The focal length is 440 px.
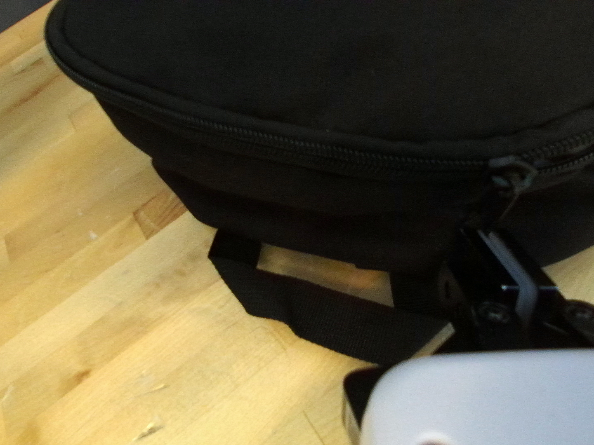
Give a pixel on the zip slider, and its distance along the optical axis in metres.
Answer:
(510, 176), 0.123 metres

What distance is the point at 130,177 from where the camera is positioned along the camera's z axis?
30.1 centimetres

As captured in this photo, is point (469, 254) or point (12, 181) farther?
point (12, 181)

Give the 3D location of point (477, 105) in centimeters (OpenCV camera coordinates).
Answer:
(5.4, -3.5, 12.8)

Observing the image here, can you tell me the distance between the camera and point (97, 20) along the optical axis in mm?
189

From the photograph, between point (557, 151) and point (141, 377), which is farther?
point (141, 377)

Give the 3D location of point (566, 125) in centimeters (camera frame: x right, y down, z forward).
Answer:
(7.6, -2.7, 12.1)

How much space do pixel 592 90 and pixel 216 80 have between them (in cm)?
11.9

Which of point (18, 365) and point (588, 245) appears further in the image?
point (18, 365)

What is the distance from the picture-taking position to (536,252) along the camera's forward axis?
6.78 inches

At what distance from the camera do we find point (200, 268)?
245 millimetres

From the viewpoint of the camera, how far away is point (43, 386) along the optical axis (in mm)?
235

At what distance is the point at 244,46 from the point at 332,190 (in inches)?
2.39

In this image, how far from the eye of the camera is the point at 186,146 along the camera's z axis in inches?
6.70

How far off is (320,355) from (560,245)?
112 millimetres

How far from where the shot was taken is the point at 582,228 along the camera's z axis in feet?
0.546

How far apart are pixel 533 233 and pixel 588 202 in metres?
0.021

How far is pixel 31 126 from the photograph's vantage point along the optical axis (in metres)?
0.371
